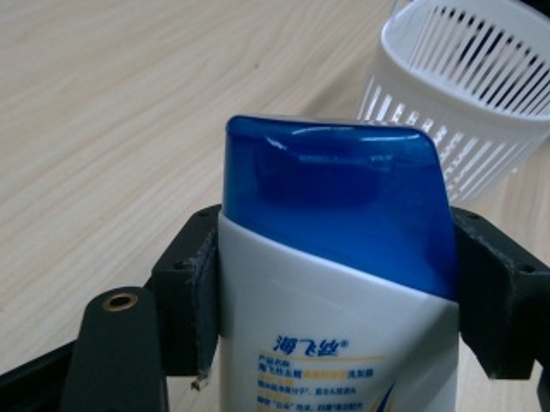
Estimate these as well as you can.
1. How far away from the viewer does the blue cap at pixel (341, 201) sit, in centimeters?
Roughly 6.6 centimeters.
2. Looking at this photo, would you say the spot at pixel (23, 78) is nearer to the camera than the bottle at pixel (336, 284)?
no
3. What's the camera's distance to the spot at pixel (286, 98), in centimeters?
The spot at pixel (286, 98) sits about 30.8 centimeters away.
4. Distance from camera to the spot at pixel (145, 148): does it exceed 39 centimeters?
no
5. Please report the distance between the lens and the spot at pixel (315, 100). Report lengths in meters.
Its depth is about 0.314 meters.
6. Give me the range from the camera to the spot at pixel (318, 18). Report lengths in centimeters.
39.9 centimeters or so.
